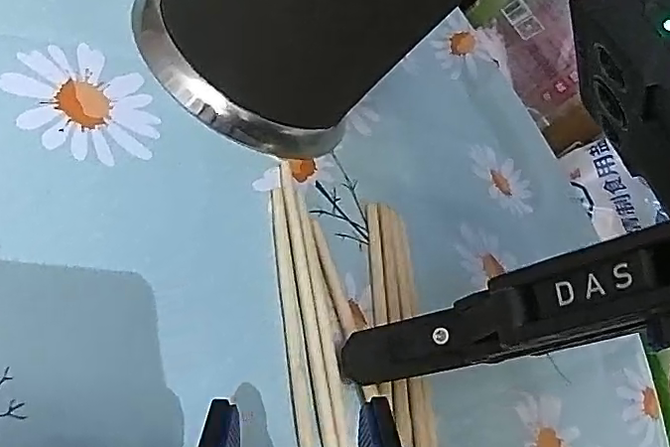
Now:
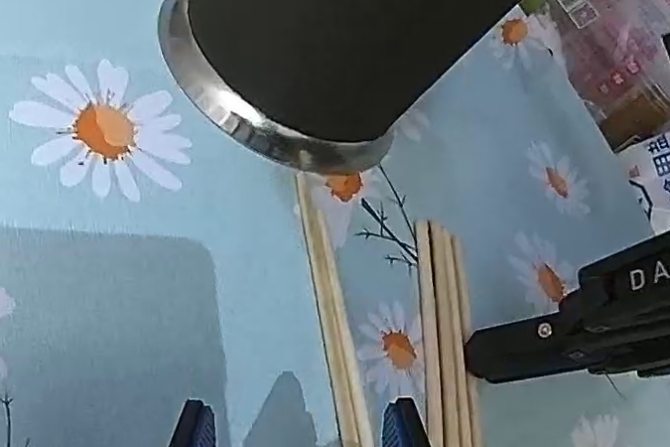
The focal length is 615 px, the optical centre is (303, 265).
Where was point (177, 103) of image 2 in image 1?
[148, 85]
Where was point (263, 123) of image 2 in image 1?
[226, 109]
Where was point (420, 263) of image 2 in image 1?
[370, 241]
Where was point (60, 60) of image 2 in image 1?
[42, 40]
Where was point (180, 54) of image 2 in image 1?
[151, 44]
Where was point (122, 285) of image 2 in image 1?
[97, 237]
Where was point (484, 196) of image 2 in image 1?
[431, 188]
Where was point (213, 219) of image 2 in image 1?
[180, 187]
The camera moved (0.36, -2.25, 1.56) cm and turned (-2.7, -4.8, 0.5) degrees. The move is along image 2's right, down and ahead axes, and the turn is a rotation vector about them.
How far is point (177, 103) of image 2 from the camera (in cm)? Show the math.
Match in image 1: (148, 85)
Lens distortion: too large to triangulate
Depth ≈ 22.0 cm
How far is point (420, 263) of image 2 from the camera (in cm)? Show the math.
Match in image 1: (370, 241)
Lens distortion: small
Without the rotation = (370, 241) rotated by (2.7, 4.8, -0.5) degrees = (423, 211)
Parallax in y = 211 − 263 = -52 px
Pixels from centre = 211 − 265 = -54 px
Depth = (focal length × move down − pixels from centre × move ahead) / parallax = (615 × (-2.25) − (-54) × 1.56) / (-52) = (-1383.75 − (-84.24)) / (-52) = -1299.51 / (-52) = 25.0 cm
